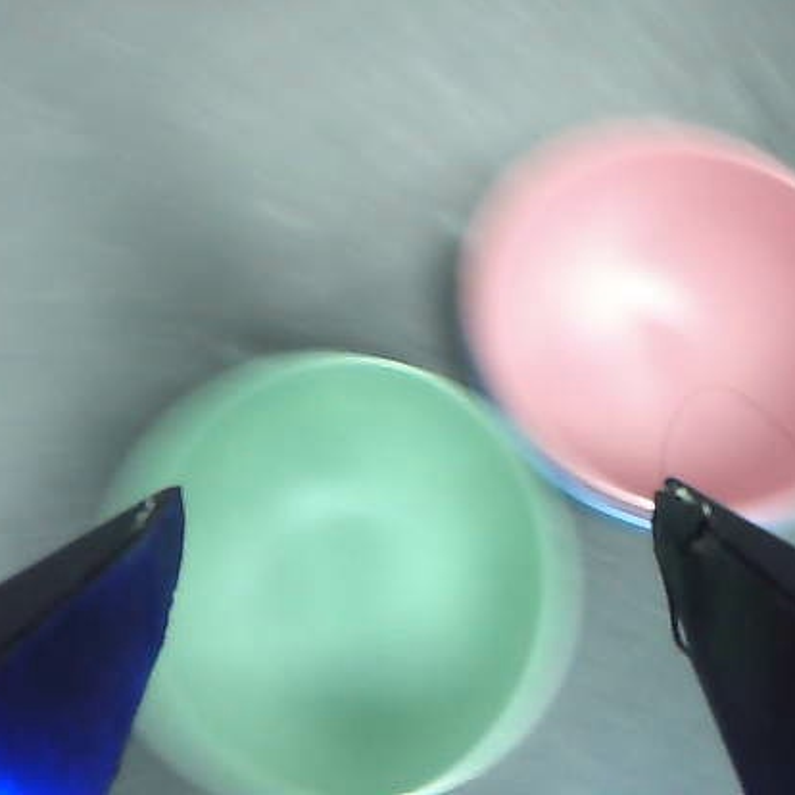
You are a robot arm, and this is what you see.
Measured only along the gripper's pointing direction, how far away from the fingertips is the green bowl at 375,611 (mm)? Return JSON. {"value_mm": 181}
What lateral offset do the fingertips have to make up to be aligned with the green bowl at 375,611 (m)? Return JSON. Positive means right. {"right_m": -0.019}
